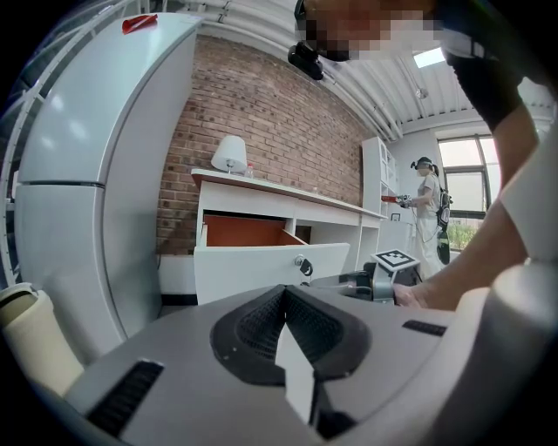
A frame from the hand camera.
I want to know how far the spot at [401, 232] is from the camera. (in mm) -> approximately 1132 mm
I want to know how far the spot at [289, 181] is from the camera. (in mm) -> approximately 1090 mm
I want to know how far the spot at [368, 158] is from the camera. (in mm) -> approximately 1513 mm
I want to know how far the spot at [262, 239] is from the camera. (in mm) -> approximately 466 mm
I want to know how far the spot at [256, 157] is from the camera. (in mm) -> approximately 933 mm
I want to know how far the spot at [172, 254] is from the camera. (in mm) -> approximately 691 mm
